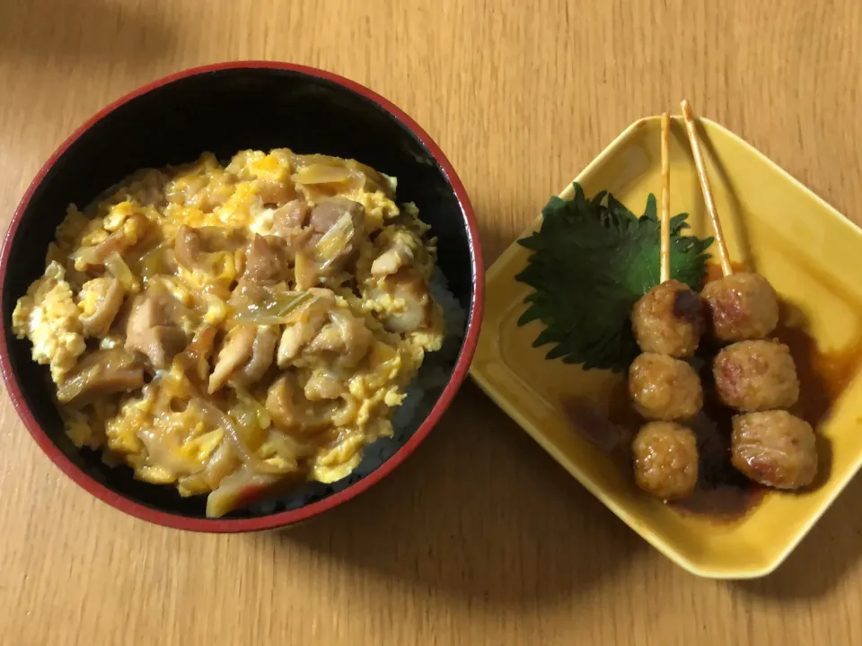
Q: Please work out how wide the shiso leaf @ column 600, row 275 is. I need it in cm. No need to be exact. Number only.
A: 7
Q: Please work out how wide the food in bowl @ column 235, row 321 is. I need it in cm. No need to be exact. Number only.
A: 12
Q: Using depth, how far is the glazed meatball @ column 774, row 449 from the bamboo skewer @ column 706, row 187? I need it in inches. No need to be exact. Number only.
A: 4
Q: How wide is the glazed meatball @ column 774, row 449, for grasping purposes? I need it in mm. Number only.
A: 25
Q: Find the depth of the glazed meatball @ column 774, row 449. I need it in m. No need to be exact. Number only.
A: 0.36
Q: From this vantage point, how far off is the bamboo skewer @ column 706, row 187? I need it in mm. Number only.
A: 386
